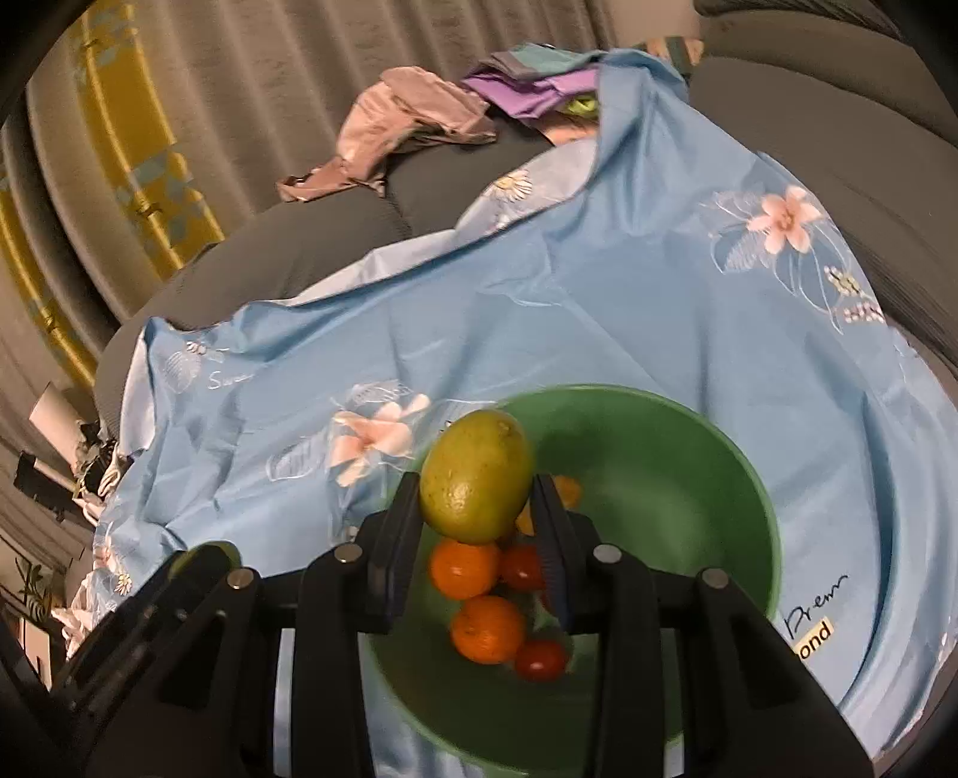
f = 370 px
Query: How far does the camera sit from the floral blue cloth located at (683, 271)?
Result: ~38.5 centimeters.
Query: More than 5 centimeters wide: is that true of the lemon located at (477, 471)?
Result: No.
Query: Which is at a greater distance from the camera, the red tomato located at (540, 660) or the green bowl?
Result: The green bowl.
Query: The red tomato located at (540, 660) and the floral blue cloth located at (683, 271): distance?
Result: ~42.9 centimeters.
Query: Compute the depth of the lemon located at (477, 471) in camera coordinates.
Result: ~10.2 centimeters.
